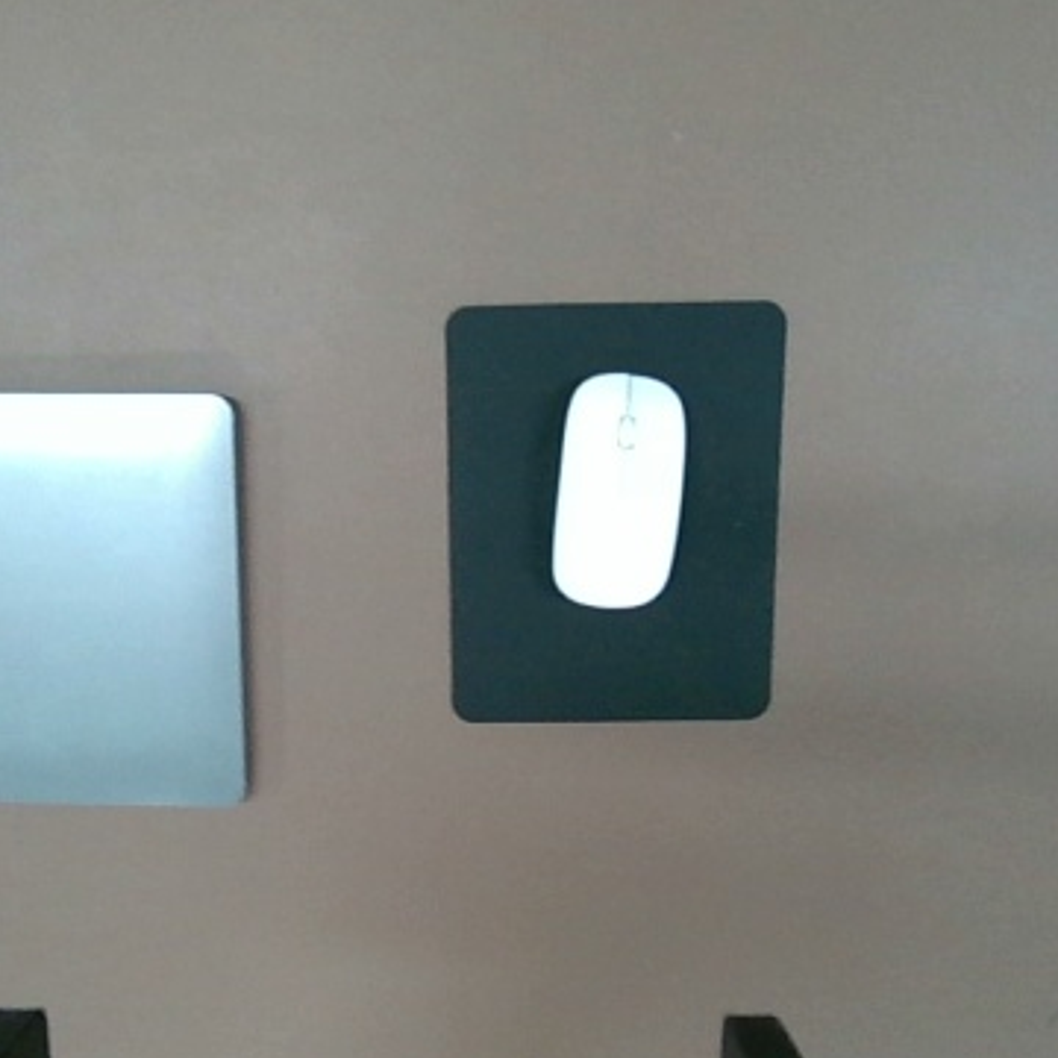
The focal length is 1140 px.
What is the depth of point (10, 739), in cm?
59.1
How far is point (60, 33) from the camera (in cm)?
52.3
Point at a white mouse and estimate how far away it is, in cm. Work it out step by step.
Location: (627, 430)
Edge pixels: (608, 605), (632, 374)
Apparent size = sqrt((632 - 608)**2 + (605 - 374)**2) = 232 px
Real size ~ 11.0 cm
Depth = focal length * real size / apparent size = 1140 * 11.0 / 232 = 54.1 cm
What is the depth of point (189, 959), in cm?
62.8
